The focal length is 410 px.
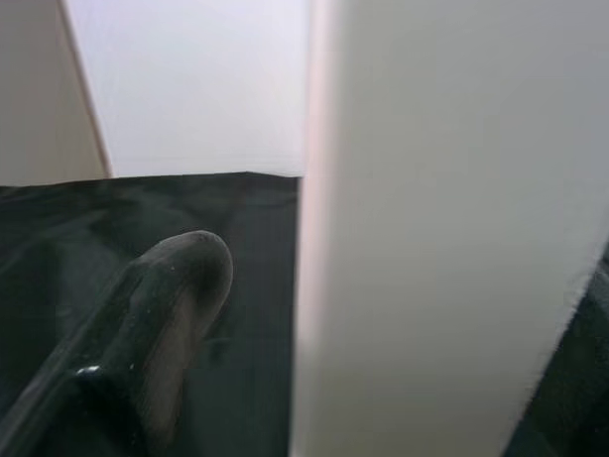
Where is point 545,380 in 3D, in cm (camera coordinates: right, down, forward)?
(4.0, 2.5, 6.7)

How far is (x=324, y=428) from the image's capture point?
73 millimetres

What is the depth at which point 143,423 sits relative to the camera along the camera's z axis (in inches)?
2.42

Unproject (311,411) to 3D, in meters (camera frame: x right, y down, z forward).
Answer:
(0.001, 0.032, 0.071)

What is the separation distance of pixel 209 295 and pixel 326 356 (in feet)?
0.099

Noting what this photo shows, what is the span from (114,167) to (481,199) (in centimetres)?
66.4

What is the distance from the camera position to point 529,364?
63 mm

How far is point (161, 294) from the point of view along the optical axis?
67mm

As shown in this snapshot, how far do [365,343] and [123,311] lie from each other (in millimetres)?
38

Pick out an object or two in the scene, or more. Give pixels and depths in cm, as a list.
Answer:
- white panel (439, 236): 5.6 cm

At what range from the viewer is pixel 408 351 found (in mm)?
64

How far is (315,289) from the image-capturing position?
6.2 centimetres

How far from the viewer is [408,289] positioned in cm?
6.0

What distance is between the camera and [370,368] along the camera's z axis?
66 millimetres
